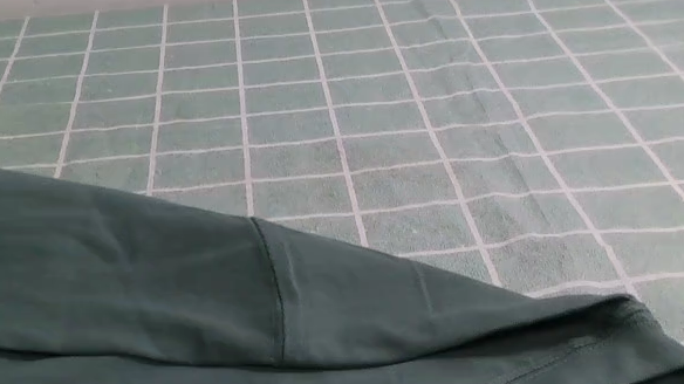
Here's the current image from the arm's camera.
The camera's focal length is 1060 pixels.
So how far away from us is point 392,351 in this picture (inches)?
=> Approximately 15.3 inches.
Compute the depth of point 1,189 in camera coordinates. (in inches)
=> Approximately 18.9 inches.
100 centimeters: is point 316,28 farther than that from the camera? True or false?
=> False.
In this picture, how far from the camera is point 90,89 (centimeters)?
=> Approximately 62.7 centimeters.
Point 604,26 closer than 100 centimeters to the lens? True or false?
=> True.
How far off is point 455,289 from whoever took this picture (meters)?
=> Approximately 0.416 meters.
